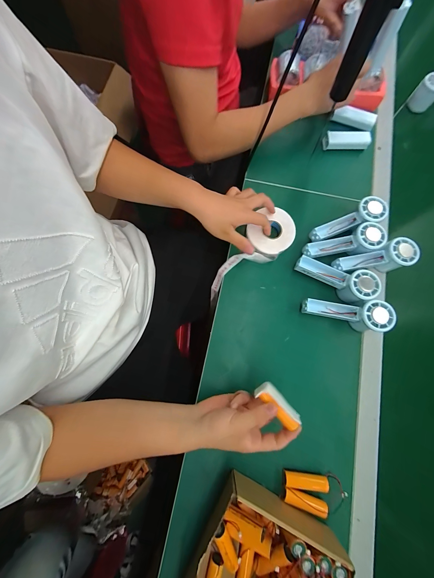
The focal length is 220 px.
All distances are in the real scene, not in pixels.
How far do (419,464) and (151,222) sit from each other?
1.250 m

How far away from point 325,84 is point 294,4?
30.0cm

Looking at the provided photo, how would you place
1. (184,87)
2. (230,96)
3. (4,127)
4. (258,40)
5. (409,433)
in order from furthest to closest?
1. (409,433)
2. (258,40)
3. (230,96)
4. (184,87)
5. (4,127)

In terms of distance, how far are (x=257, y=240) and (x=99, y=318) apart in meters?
0.337

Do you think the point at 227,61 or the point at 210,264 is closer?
the point at 227,61

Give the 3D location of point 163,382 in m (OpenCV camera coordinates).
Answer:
(-0.150, 0.261, 0.623)

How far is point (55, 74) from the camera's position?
242mm

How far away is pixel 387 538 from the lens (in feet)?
2.112

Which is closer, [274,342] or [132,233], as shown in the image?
[274,342]

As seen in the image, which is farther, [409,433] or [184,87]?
[409,433]

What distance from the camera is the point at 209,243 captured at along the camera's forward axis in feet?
2.392

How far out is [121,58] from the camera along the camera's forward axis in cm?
134.7

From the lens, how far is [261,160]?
0.532 meters

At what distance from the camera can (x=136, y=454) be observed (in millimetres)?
327

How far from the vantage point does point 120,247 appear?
1.432 feet

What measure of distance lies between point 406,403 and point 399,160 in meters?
0.931

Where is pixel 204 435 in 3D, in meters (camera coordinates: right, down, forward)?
(-0.018, 0.212, 0.323)

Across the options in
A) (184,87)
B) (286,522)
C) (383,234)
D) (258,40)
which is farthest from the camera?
(258,40)

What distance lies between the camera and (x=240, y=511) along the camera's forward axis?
0.351 metres

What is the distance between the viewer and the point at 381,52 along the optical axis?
50.2 cm

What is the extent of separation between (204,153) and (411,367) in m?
1.163

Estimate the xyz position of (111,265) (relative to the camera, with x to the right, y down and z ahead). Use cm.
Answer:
(-16.4, -3.6, 34.5)

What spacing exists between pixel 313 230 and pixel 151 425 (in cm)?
46.3
